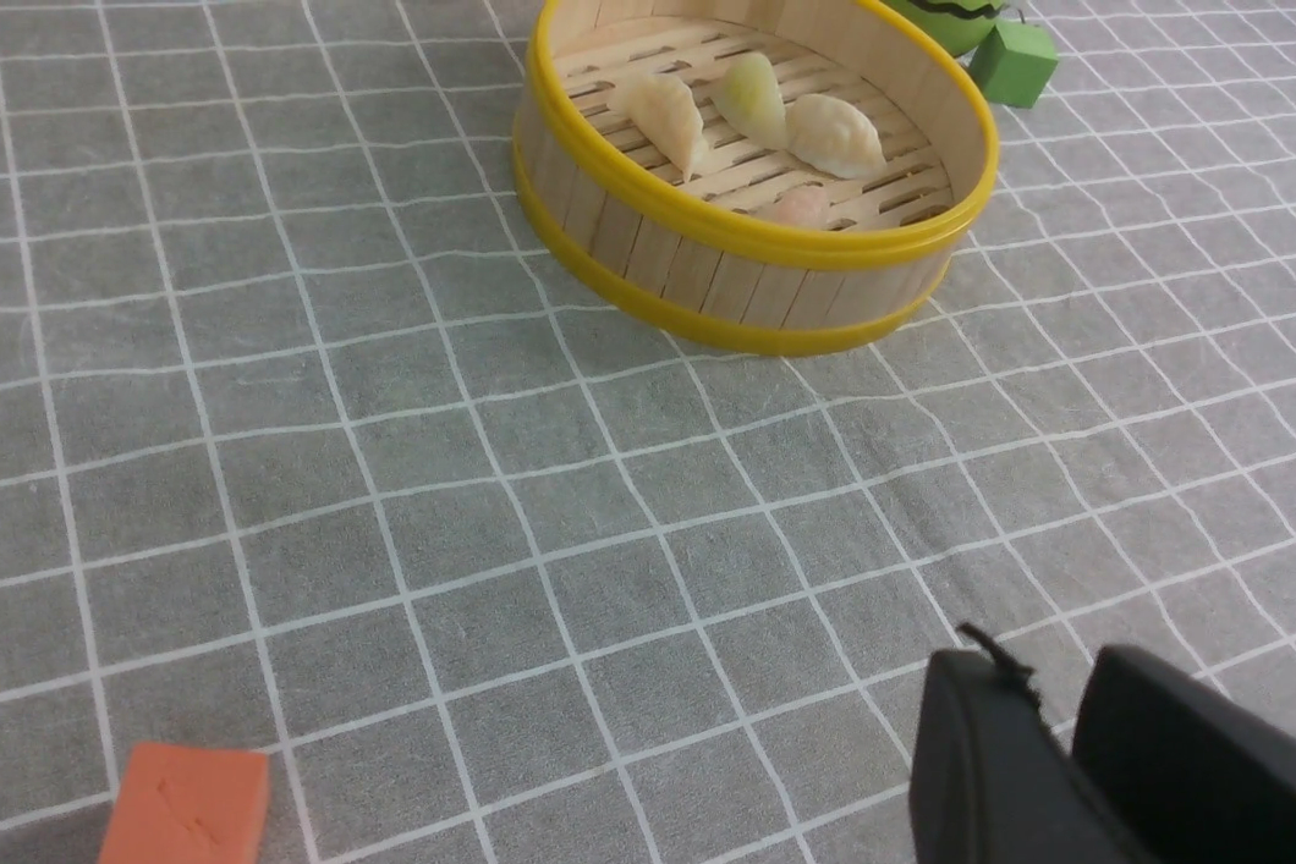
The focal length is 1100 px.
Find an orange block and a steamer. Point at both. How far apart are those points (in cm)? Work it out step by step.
Orange block: at (184, 812), depth: about 29.0 cm
Steamer: at (731, 281), depth: about 46.1 cm
Difference across the image: about 23.1 cm
Depth difference = 46.1 - 29.0 = 17.1 cm
Straight-line distance = sqrt(difference across the image^2 + depth difference^2) = sqrt(23.1^2 + 17.1^2) = 28.7 cm
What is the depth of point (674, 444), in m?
0.457
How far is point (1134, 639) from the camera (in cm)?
45.4
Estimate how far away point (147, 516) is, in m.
0.378
